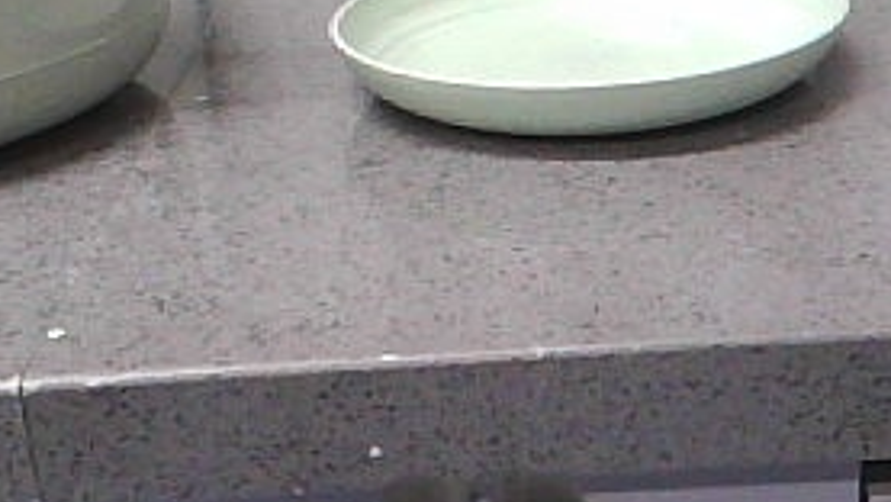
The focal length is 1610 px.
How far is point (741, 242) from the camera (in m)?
0.477
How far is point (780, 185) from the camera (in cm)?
51.4
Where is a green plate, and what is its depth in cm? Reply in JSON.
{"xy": [567, 37], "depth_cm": 65.9}
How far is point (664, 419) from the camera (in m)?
0.429
